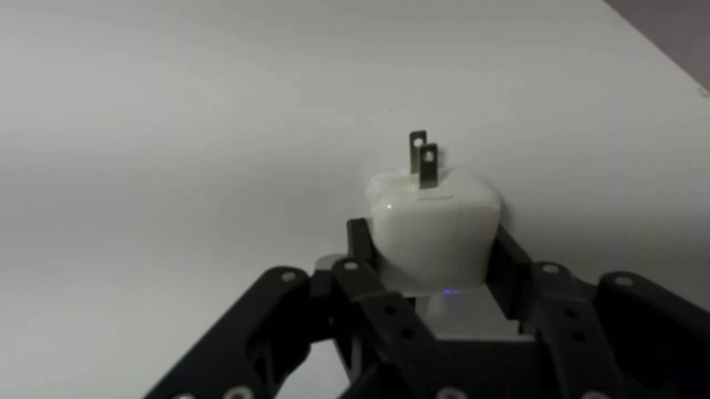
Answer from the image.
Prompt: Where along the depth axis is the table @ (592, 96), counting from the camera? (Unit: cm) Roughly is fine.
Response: Close to 18cm.

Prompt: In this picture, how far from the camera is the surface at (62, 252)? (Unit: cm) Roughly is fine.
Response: The depth is 18cm.

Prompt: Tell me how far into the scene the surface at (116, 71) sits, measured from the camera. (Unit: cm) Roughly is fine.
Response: It's roughly 17cm from the lens.

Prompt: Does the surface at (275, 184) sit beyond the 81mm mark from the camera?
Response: Yep

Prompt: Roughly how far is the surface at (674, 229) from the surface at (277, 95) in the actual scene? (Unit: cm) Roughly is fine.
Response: Roughly 20cm in a straight line.

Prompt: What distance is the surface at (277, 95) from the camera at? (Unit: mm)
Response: Roughly 172mm.

